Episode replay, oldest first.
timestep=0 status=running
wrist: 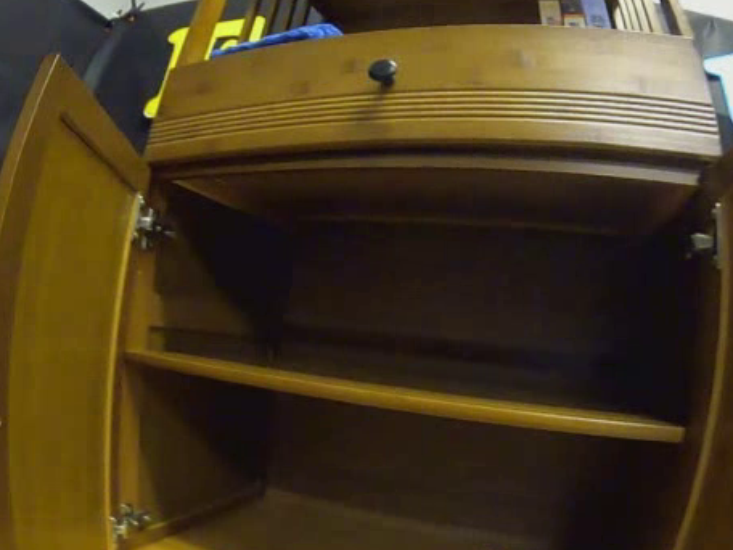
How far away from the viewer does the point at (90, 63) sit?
Approximately 42.5 inches.
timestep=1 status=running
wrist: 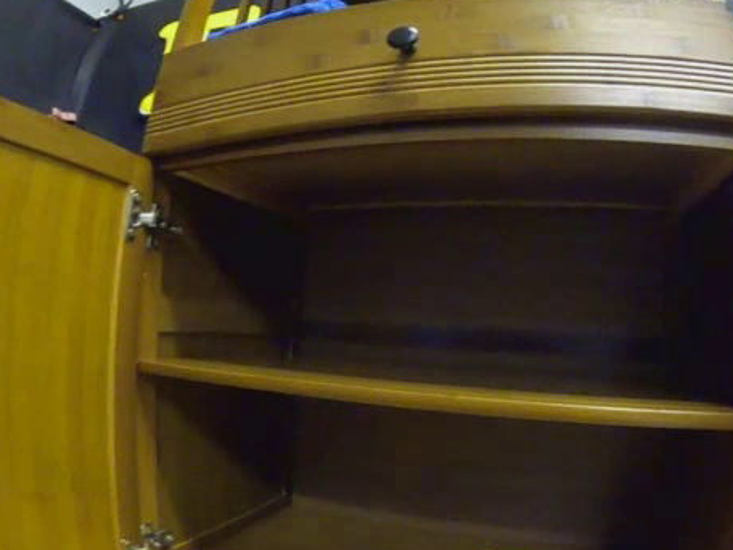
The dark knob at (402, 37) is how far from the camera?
Approximately 15.1 inches.
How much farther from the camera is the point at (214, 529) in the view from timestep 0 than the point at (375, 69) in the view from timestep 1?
7.9 inches.
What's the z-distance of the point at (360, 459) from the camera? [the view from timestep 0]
Approximately 30.8 inches.
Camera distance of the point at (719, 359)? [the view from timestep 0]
Approximately 11.5 inches.
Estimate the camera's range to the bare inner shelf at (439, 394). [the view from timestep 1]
Approximately 13.9 inches.
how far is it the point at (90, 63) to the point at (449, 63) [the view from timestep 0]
Approximately 42.5 inches.
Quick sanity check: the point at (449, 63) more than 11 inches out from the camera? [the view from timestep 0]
Yes.
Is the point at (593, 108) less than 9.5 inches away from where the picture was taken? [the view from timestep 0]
No.
